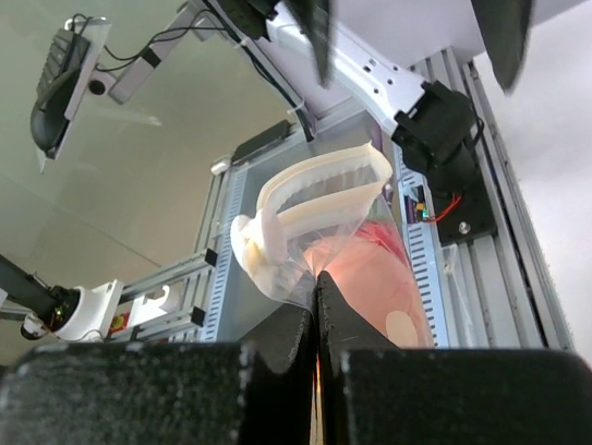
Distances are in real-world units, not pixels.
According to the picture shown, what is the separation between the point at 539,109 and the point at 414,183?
7.30 inches

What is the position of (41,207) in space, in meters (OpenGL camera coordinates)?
(-0.875, 0.050, -1.505)

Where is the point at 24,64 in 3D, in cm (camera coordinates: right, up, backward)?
(-72.9, 42.4, -118.1)

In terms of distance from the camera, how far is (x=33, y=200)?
1475 mm

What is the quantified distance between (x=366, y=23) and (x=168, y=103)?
754 mm

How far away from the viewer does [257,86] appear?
1056mm

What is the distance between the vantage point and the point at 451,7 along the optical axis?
687mm

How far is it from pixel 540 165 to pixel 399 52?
0.365 m

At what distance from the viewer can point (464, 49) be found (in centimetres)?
73.0

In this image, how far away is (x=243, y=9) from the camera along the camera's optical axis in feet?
1.609

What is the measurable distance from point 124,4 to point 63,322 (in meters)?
0.659

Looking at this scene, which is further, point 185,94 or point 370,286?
point 185,94

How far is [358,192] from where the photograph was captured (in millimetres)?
162

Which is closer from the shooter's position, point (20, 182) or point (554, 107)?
point (554, 107)

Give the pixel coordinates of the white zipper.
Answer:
(324,181)

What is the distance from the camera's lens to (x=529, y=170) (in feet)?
1.652

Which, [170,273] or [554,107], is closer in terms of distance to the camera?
[554,107]

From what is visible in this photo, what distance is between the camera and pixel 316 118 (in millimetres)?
866
